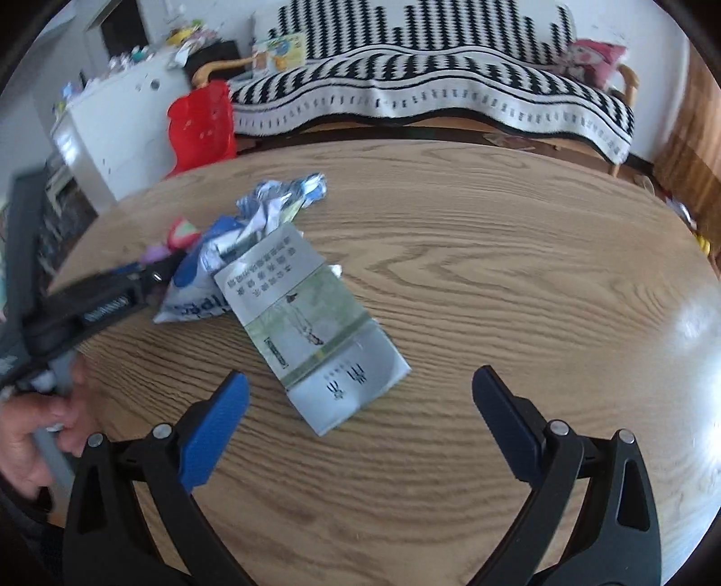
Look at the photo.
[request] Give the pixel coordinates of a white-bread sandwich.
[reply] No white-bread sandwich in this image.
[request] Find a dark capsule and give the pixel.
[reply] Not found.
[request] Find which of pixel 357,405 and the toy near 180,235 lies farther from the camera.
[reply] The toy near 180,235.
